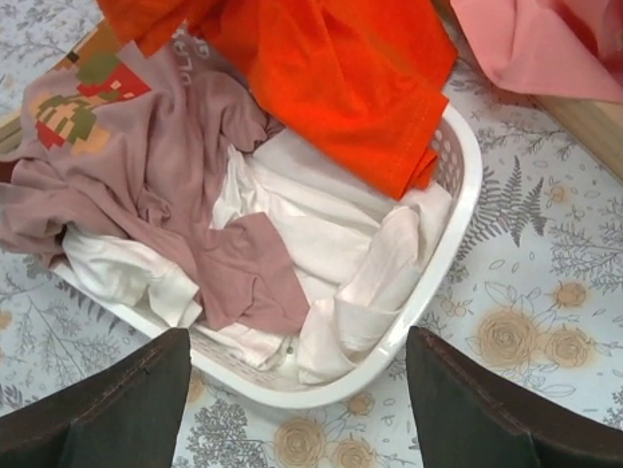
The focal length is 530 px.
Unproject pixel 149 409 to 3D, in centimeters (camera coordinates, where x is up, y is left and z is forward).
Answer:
(-3.7, 3.4, 10.7)

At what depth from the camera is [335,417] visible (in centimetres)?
38.7

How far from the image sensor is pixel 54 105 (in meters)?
0.416

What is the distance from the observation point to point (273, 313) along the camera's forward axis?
0.399m

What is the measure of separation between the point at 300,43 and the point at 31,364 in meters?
0.367

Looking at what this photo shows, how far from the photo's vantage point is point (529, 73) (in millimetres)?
400

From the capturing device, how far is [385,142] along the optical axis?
37.1 cm

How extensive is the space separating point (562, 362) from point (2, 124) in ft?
1.892

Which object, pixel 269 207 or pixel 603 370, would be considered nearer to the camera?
pixel 603 370

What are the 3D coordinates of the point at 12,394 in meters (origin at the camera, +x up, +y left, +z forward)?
(-0.146, 0.273, 0.462)

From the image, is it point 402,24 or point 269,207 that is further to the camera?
point 402,24

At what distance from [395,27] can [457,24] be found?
58 millimetres

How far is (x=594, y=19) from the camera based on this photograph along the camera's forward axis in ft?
1.207

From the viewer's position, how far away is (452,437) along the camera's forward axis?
0.103m

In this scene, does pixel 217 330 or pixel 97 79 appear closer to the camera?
pixel 217 330

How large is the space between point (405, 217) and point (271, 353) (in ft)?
0.452

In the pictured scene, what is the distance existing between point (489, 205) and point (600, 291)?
0.103 m

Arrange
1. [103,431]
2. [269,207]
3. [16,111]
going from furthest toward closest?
[16,111]
[269,207]
[103,431]

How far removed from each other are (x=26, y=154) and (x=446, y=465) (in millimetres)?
407

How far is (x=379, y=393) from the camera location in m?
0.386

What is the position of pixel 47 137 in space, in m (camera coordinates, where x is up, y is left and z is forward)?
(0.073, 0.201, 0.400)

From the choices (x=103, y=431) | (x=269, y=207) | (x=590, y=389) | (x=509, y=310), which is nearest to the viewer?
(x=103, y=431)

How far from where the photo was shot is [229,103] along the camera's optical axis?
1.416 feet
